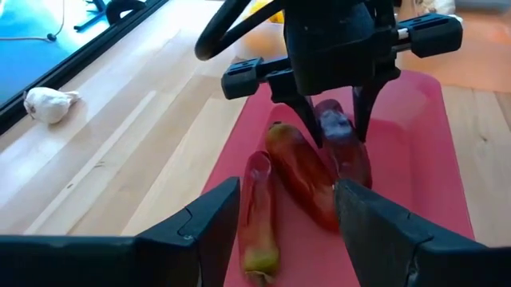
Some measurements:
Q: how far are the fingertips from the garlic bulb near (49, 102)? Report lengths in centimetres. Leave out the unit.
36.0
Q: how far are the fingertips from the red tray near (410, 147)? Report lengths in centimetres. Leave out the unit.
24.8
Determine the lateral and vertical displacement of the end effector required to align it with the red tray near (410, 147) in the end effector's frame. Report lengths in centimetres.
16.4 right, 4.7 down
